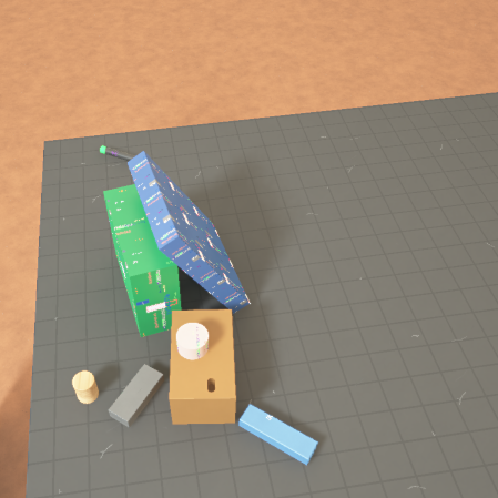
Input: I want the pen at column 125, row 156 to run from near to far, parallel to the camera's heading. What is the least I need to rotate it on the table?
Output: 70°.
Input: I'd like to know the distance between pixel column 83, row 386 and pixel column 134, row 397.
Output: 0.054 m.
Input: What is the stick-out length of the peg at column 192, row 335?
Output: 0.019 m.
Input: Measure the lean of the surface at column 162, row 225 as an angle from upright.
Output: 61°.
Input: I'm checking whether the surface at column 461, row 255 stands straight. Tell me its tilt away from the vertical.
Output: 90°.
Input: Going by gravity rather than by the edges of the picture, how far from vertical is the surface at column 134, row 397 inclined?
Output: 90°.
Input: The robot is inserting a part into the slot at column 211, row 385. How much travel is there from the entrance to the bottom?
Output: 0.012 m.
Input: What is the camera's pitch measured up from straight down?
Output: 42°.
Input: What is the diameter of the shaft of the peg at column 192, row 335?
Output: 0.032 m.
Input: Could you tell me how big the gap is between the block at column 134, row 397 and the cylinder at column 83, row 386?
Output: 0.025 m.
